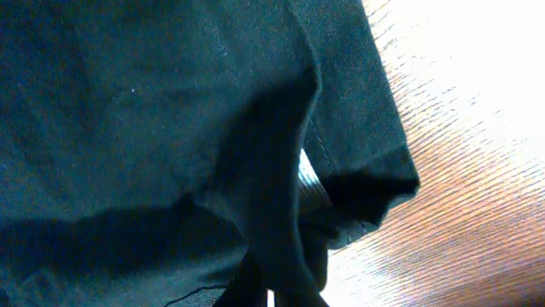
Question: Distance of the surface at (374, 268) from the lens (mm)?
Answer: 114 mm

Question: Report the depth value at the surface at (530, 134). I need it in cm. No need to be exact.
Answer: 8 cm

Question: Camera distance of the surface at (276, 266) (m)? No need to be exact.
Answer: 0.07 m

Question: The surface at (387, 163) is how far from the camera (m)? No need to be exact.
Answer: 0.08 m

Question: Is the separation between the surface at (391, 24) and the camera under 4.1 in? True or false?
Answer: true

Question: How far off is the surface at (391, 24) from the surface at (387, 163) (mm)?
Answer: 39 mm

